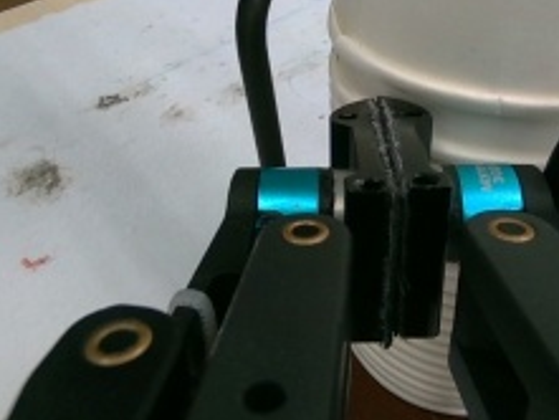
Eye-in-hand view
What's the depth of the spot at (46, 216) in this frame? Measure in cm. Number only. 25.2
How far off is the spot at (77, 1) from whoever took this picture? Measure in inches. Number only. 17.0
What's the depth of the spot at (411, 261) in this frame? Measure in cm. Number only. 8.0
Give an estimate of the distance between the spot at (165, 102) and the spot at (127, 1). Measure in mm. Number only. 147
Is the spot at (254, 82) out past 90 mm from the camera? Yes.
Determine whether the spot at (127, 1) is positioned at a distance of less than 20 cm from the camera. No.
